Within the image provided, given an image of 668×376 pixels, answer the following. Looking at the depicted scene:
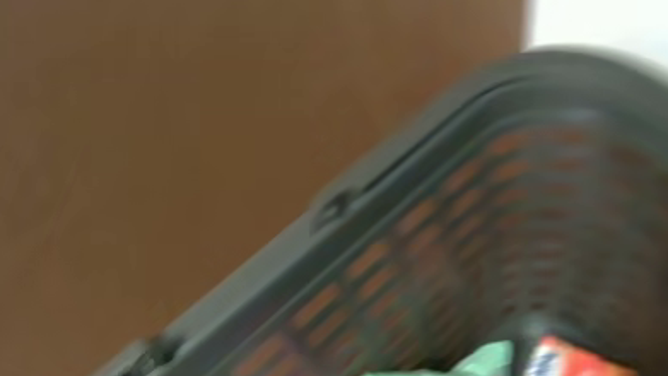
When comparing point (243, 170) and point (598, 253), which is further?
point (243, 170)

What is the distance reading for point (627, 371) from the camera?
0.379 metres

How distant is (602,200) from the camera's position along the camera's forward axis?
0.316 m

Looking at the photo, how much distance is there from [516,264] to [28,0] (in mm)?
332

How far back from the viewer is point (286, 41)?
421mm

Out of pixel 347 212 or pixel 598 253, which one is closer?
pixel 347 212

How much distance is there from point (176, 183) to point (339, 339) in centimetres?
18.1

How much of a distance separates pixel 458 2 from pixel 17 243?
0.395 m

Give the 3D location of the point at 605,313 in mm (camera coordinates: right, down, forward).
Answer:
(199, 92, 379)

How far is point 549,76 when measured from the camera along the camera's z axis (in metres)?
0.291

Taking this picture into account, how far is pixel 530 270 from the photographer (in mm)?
401

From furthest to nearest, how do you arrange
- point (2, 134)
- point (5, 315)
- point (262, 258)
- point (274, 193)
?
point (274, 193) → point (5, 315) → point (2, 134) → point (262, 258)

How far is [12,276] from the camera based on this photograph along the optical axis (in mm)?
367

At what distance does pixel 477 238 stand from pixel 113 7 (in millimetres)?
252

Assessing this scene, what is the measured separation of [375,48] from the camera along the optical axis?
47.8cm

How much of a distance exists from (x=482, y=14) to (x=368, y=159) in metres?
0.328

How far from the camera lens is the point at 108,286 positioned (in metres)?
0.417

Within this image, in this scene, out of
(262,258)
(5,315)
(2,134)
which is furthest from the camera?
(5,315)

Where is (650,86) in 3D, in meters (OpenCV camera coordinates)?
(0.162, -0.053, 0.266)

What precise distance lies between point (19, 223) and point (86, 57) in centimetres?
10.6

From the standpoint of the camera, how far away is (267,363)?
0.904 feet

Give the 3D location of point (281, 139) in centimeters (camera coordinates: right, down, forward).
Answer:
(-4.0, -3.8, 46.0)

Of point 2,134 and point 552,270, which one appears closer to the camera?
point 2,134
